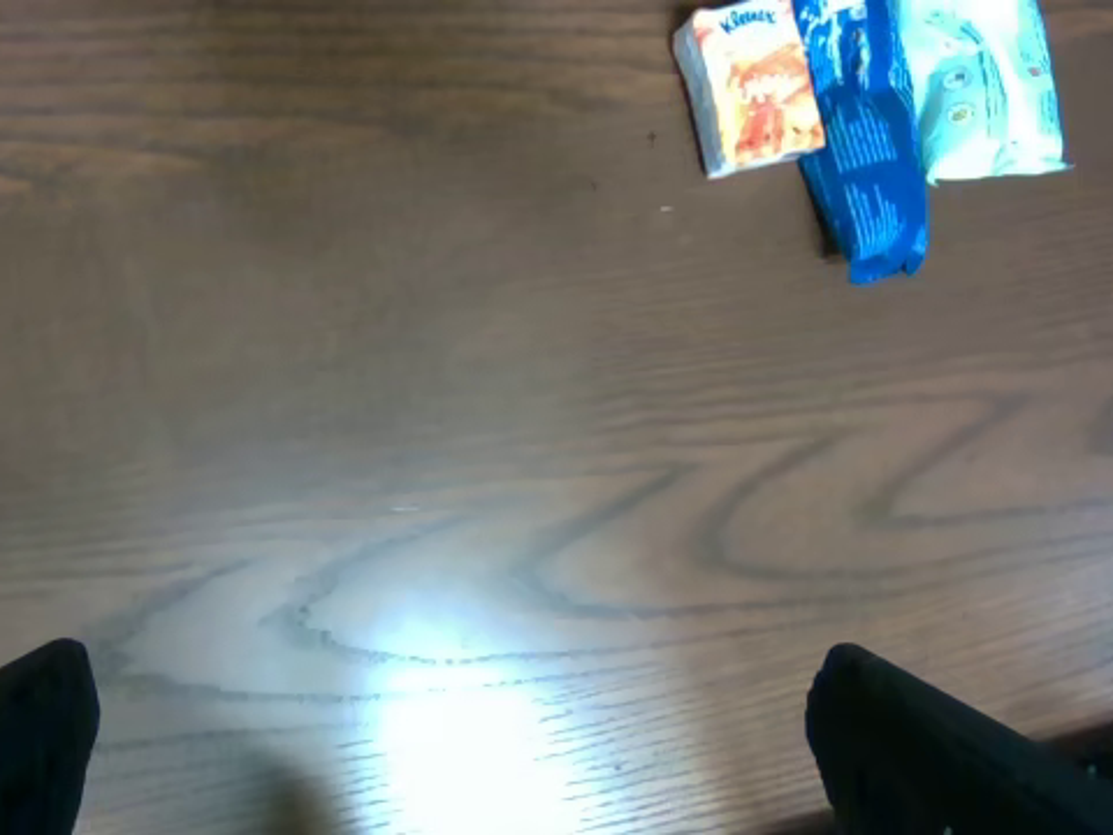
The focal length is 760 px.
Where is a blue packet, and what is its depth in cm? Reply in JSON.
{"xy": [863, 175], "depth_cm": 36.4}
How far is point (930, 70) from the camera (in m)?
0.38
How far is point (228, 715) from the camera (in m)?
0.35
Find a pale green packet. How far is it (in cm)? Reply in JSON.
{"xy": [970, 38], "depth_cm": 37.3}
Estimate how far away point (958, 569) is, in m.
0.41
